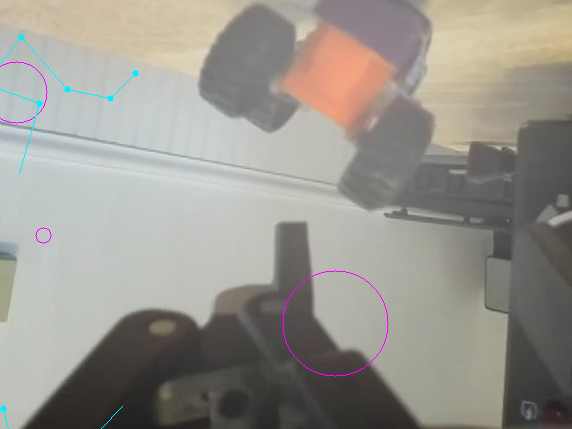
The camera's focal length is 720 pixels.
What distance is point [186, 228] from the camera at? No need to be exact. 1.5 metres
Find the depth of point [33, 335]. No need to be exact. 1.3 metres
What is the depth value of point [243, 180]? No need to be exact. 1.6 metres
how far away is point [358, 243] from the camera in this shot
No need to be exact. 1.8 metres
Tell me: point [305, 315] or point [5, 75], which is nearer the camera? point [305, 315]
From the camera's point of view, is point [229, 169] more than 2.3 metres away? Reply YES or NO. NO
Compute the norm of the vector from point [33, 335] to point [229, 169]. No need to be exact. 0.5 metres
